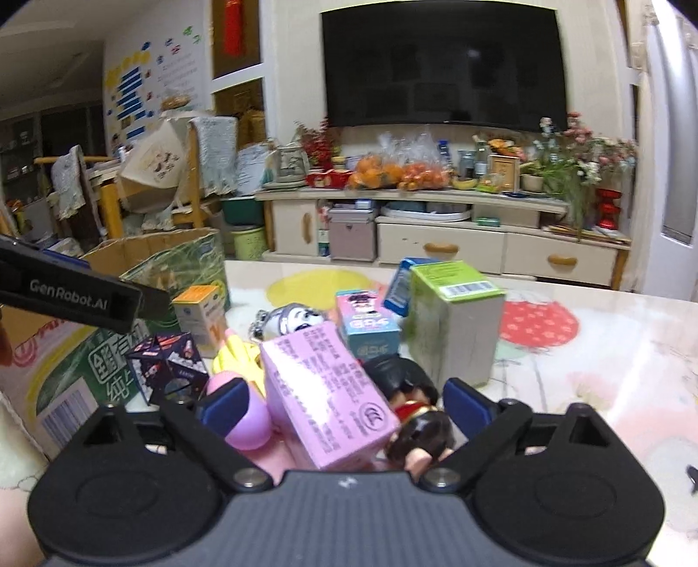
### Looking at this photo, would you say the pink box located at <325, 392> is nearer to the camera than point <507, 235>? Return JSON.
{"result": true}

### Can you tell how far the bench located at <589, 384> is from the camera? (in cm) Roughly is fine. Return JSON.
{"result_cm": 21}

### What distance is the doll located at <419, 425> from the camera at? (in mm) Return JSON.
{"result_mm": 153}

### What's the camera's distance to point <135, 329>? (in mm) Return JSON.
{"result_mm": 232}

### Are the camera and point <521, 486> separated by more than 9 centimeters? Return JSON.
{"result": false}

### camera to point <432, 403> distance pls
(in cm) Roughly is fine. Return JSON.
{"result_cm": 19}

